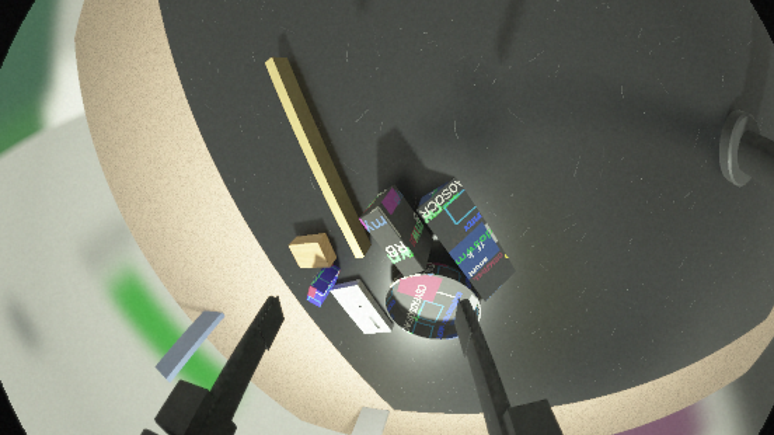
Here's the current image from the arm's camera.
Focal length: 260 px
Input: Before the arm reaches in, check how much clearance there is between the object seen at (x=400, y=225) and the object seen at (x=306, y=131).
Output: 0.034m.
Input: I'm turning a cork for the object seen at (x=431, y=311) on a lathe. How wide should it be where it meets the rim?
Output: 0.116m.
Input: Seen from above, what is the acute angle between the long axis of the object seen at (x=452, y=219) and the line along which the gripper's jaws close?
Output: 50°.
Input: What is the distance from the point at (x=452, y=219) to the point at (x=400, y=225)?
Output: 0.051m.
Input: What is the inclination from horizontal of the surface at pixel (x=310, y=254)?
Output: 0°.
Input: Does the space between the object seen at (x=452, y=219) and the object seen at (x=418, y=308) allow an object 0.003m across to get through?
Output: Yes.
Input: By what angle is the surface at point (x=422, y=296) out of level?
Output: 0°.
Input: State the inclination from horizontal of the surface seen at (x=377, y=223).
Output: 1°.
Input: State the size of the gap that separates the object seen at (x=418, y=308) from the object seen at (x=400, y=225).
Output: 0.018m.
